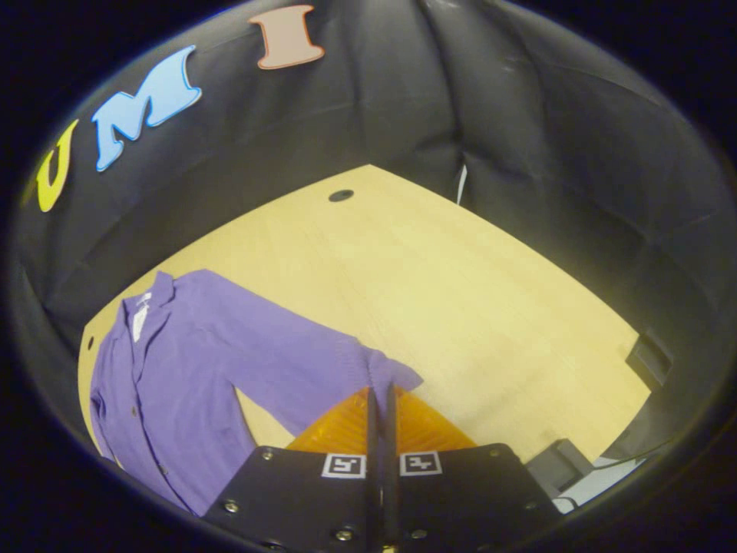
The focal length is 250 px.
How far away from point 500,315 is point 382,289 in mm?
136

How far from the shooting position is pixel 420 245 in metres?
0.330

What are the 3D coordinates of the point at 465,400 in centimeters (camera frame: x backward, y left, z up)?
(-17.3, -8.1, -11.9)

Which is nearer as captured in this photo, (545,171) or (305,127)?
(545,171)

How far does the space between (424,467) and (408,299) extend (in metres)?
0.215

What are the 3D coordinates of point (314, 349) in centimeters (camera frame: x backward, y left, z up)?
(-23.2, 5.5, -8.2)

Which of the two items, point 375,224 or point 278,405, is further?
point 375,224

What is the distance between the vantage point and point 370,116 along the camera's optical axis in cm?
49.8

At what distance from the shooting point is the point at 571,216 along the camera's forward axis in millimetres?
399

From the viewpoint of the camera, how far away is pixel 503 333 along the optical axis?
0.210 metres

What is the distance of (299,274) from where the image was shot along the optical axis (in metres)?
0.332

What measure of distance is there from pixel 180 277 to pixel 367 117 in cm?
58.9

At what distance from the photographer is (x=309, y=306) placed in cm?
28.5

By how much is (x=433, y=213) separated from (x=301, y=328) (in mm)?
286

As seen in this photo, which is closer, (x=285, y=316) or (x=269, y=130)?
(x=285, y=316)

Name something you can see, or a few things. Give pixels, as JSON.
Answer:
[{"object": "black cloth wall", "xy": [540, 115]}]

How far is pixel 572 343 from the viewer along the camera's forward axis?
6.99 inches

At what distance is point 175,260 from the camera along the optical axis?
18.36 inches
